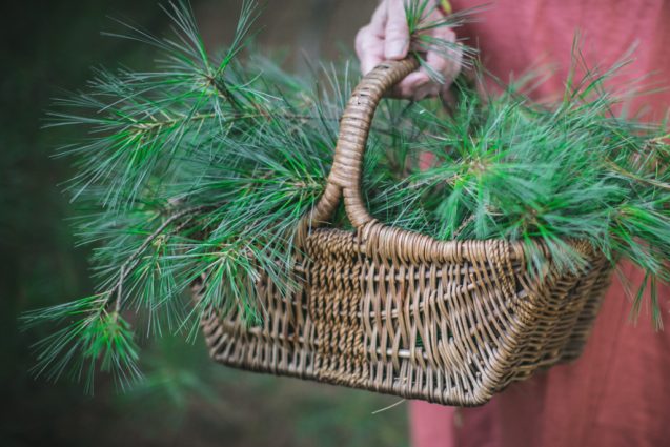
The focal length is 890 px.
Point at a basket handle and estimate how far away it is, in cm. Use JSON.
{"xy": [356, 144], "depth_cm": 84.8}
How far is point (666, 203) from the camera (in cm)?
81.7
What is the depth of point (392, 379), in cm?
87.0
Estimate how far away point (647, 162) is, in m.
0.848
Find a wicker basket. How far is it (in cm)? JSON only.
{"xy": [406, 297], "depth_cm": 84.4}
